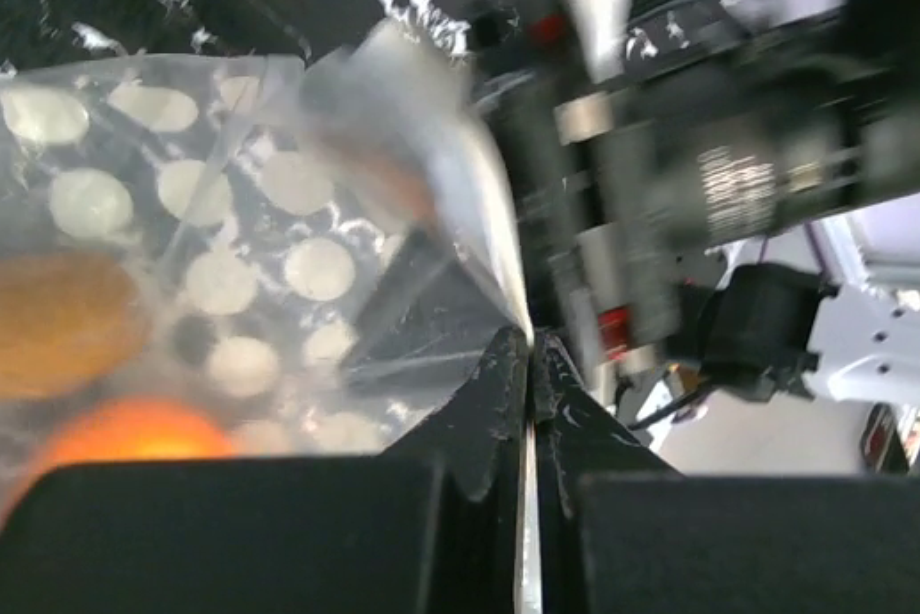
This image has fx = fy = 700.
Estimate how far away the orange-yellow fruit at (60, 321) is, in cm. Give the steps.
True size ~ 5.4 cm
Edges: (60, 253), (60, 394)
Size in the image = 394 - 253 = 141 px
Depth = focal length * true size / size in the image = 700 * 5.4 / 141 = 26.8 cm
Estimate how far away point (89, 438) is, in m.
0.264
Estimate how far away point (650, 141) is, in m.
0.170
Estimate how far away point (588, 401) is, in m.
0.102
